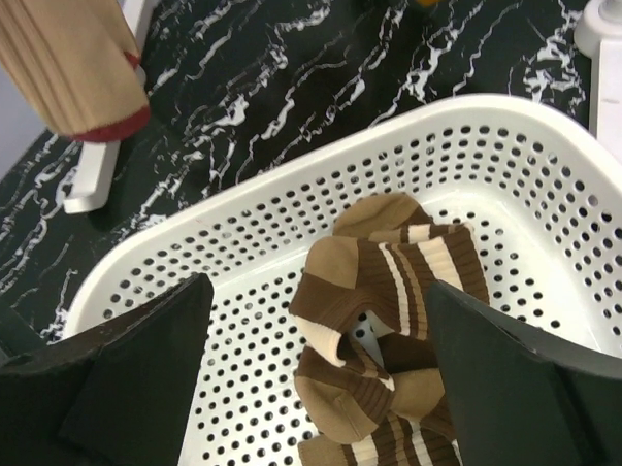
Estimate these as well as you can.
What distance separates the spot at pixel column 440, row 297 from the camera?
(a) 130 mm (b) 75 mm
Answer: a
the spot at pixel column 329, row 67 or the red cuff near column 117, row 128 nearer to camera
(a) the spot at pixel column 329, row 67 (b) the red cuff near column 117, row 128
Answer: b
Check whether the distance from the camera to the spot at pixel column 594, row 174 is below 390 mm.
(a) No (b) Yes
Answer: b
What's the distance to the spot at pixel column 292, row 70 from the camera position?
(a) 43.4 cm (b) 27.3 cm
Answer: a
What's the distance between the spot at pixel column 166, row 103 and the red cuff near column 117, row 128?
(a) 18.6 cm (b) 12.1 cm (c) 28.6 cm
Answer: a
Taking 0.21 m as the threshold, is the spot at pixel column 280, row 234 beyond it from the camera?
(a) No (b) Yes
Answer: b
